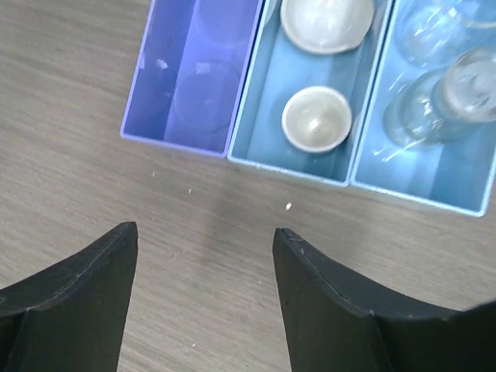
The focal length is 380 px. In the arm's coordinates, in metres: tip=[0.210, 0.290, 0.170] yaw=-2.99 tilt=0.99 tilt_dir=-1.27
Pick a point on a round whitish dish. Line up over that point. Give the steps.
Round whitish dish: pixel (327, 5)
Going straight down, the gripper lands at: (249, 235)
Error right in the picture ≈ 0.062 m
Error up in the picture ≈ 0.169 m
Picture right, in the arm's axes = (cos(yaw), sin(yaw)) = (cos(-2.99), sin(-2.99)) = (-0.989, -0.151)
Picture up, in the arm's axes = (-sin(yaw), cos(yaw)) = (0.151, -0.989)
Move = error right * picture right + error up * picture up = 0.062 * (-0.989, -0.151) + 0.169 * (0.151, -0.989) = (-0.036, -0.177) m
New position = tip + move = (0.210, 0.290) + (-0.036, -0.177) = (0.174, 0.113) m
Distance to move = sqrt((-0.036)^2 + (-0.177)^2) = 0.181 m
Lined up before moving (within 0.02 m)? 0.181 >= 0.02, so no
